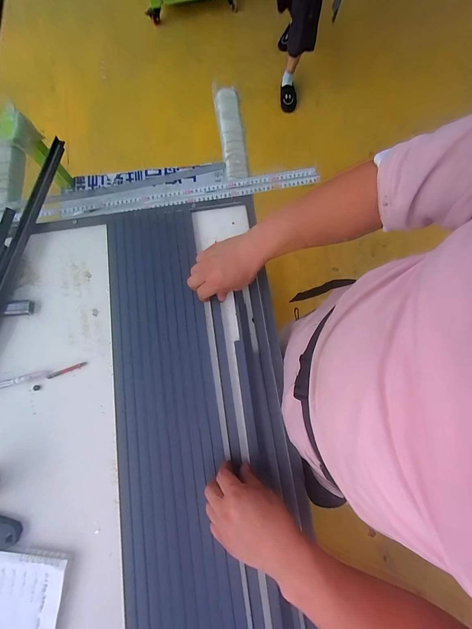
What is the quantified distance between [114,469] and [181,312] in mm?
281

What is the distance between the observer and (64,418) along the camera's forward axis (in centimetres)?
45.7

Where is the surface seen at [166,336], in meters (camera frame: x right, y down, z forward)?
(-0.127, 0.040, 0.490)

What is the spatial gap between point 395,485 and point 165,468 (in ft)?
1.100

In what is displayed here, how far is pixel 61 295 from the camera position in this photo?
0.512 metres

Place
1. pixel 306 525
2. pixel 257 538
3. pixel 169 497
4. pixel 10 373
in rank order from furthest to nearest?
1. pixel 10 373
2. pixel 169 497
3. pixel 306 525
4. pixel 257 538

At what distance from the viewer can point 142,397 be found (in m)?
0.466

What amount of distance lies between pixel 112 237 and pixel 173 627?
2.041 ft

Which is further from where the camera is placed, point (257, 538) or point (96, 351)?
point (96, 351)

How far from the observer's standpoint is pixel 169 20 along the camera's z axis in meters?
1.931

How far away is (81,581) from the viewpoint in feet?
1.289

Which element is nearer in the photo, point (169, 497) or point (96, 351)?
point (169, 497)

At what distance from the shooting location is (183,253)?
0.530m

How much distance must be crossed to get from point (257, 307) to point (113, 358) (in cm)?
27.7

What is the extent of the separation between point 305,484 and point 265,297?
31.3 cm

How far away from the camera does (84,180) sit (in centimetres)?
89.5

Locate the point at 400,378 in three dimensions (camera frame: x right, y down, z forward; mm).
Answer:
(144, 56, 234)

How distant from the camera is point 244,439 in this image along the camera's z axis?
1.452 feet

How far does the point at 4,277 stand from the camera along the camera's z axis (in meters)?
0.508

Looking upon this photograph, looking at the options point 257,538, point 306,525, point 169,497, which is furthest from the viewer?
point 169,497

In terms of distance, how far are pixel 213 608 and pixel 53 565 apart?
0.241m

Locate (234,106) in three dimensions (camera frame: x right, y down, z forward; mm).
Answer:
(-5, -526, 676)
